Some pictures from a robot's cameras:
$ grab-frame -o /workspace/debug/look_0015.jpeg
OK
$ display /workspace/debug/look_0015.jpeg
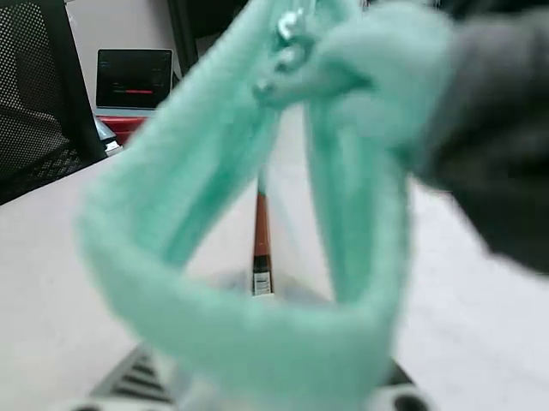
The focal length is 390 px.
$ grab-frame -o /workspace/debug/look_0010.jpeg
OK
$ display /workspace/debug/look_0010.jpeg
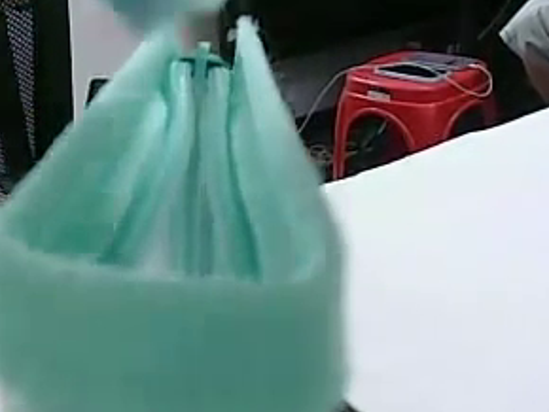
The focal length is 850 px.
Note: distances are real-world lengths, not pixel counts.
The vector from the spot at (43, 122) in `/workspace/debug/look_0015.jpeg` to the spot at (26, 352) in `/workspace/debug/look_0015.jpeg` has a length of 0.377 m.
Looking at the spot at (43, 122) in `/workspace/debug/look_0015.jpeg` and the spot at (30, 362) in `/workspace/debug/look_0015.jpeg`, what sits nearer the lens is the spot at (30, 362) in `/workspace/debug/look_0015.jpeg`.
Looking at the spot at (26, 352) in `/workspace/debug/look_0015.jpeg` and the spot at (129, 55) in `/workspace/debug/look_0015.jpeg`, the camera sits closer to the spot at (26, 352) in `/workspace/debug/look_0015.jpeg`.
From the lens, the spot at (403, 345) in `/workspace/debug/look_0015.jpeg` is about 0.257 m away.
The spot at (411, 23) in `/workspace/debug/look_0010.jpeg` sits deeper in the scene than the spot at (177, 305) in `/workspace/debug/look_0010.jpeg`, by 2.620 m.
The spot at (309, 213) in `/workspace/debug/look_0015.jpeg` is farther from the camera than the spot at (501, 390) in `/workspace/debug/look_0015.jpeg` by 0.106 m.
